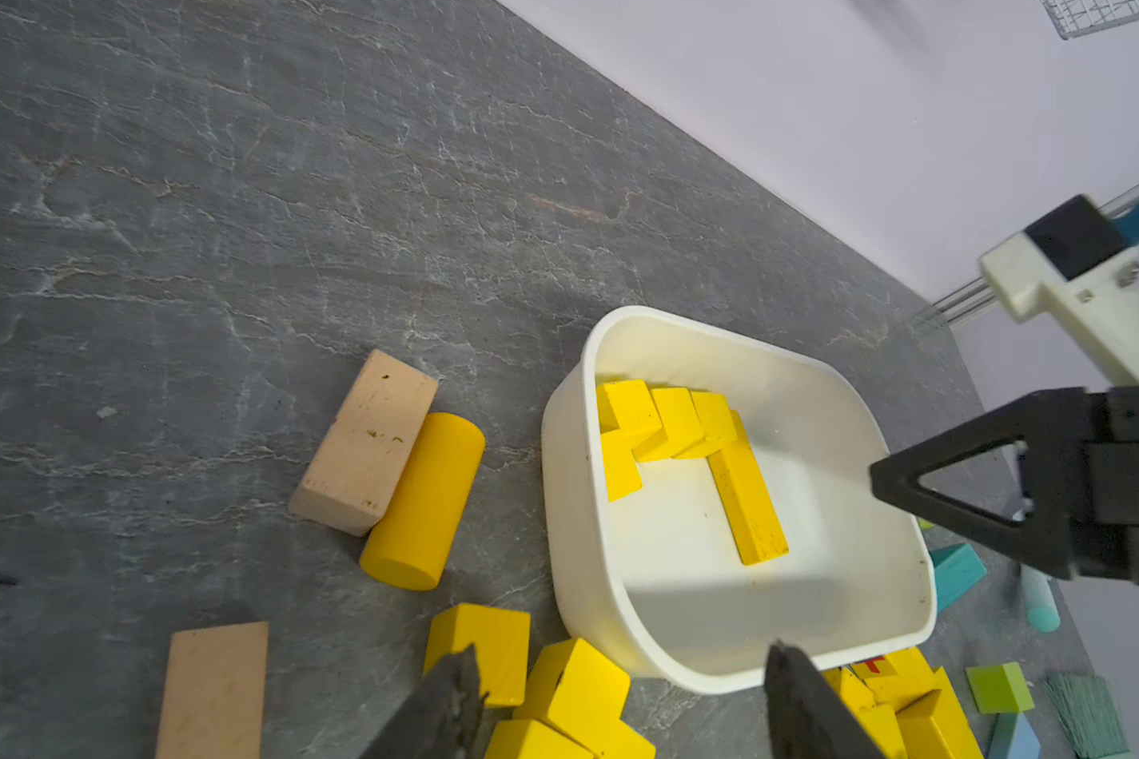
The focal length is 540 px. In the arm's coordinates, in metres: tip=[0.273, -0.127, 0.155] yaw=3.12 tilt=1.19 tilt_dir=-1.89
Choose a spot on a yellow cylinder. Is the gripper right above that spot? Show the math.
Yellow cylinder: at (408, 542)
Spot straight below the gripper: (368, 736)
Offset right in the image ≈ -0.008 m (measured parallel to the ground, though from here the point appears right of the landing spot)
Offset up in the image ≈ 0.055 m
Image right, in the arm's axes = (cos(yaw), sin(yaw)) = (cos(3.12), sin(3.12)) = (-1.000, 0.022)
Image up, in the arm's axes = (-sin(yaw), cos(yaw)) = (-0.022, -1.000)
Move = offset right * image right + offset up * image up = -0.008 * (-1.000, 0.022) + 0.055 * (-0.022, -1.000) = (0.007, -0.055) m
Goal = tip + move = (0.273, -0.127) + (0.007, -0.055) = (0.280, -0.182) m
Length of the move = sqrt(0.007^2 + (-0.055)^2) = 0.055 m
Lined up (within 0.02 m)? 0.055 >= 0.02, so no
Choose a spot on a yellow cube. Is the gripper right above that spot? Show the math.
Yellow cube: at (579, 685)
Spot straight below the gripper: (368, 736)
Offset right in the image ≈ 0.066 m
Offset up in the image ≈ 0.016 m
Image right, in the arm's axes = (cos(yaw), sin(yaw)) = (cos(3.12), sin(3.12)) = (-1.000, 0.022)
Image up, in the arm's axes = (-sin(yaw), cos(yaw)) = (-0.022, -1.000)
Move = offset right * image right + offset up * image up = 0.066 * (-1.000, 0.022) + 0.016 * (-0.022, -1.000) = (-0.066, -0.015) m
Goal = tip + move = (0.273, -0.127) + (-0.066, -0.015) = (0.207, -0.142) m
Length of the move = sqrt((-0.066)^2 + (-0.015)^2) = 0.068 m
Lined up (within 0.02 m)? 0.068 >= 0.02, so no
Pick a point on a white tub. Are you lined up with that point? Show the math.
White tub: at (686, 615)
Spot straight below the gripper: (368, 736)
Offset right in the image ≈ 0.151 m
Offset up in the image ≈ 0.057 m
Image right, in the arm's axes = (cos(yaw), sin(yaw)) = (cos(3.12), sin(3.12)) = (-1.000, 0.022)
Image up, in the arm's axes = (-sin(yaw), cos(yaw)) = (-0.022, -1.000)
Move = offset right * image right + offset up * image up = 0.151 * (-1.000, 0.022) + 0.057 * (-0.022, -1.000) = (-0.152, -0.054) m
Goal = tip + move = (0.273, -0.127) + (-0.152, -0.054) = (0.121, -0.181) m
Length of the move = sqrt((-0.152)^2 + (-0.054)^2) = 0.161 m
Lined up (within 0.02 m)? 0.161 >= 0.02, so no
